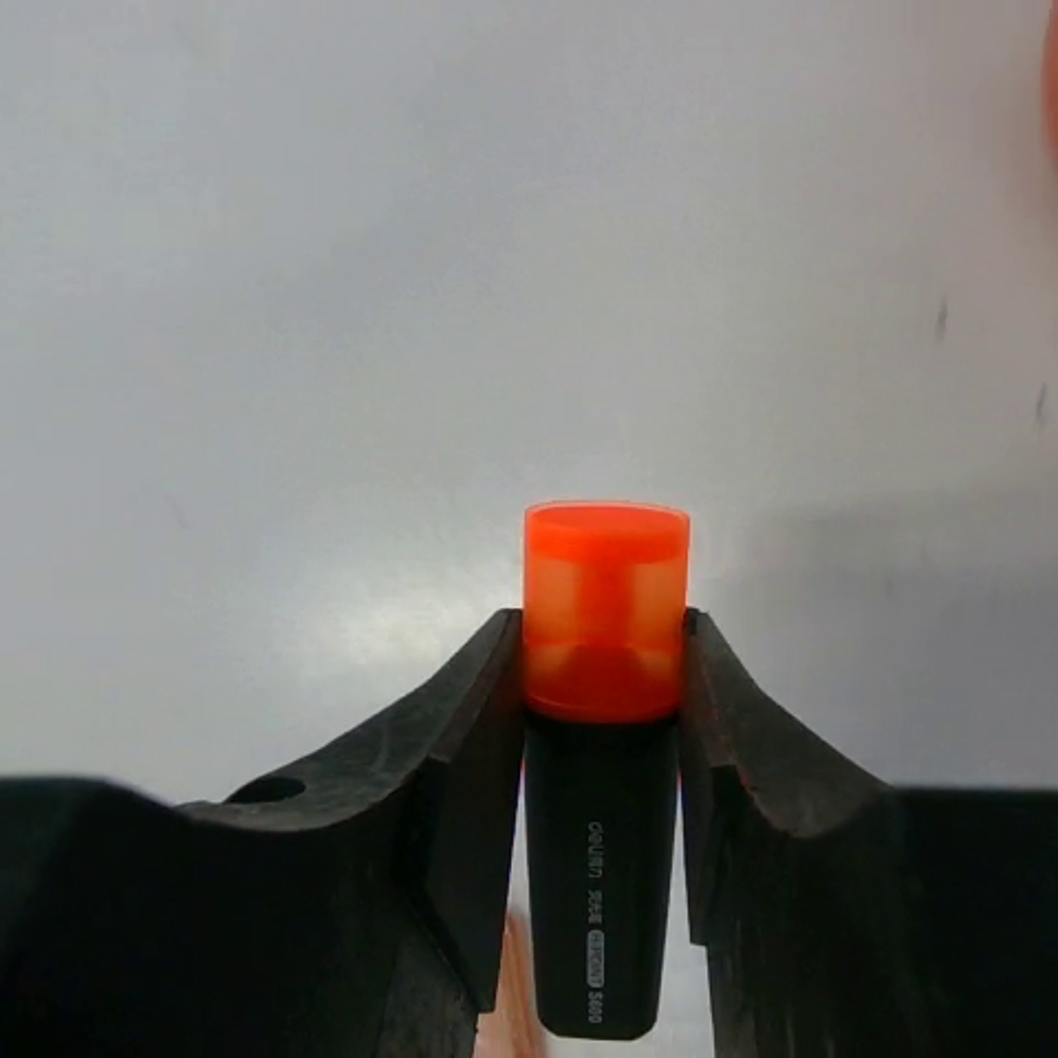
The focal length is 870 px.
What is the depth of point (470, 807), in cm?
9.1
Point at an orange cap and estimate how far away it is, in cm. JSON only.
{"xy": [605, 563], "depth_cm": 12.6}
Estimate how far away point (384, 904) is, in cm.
6.1
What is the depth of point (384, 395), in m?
0.30
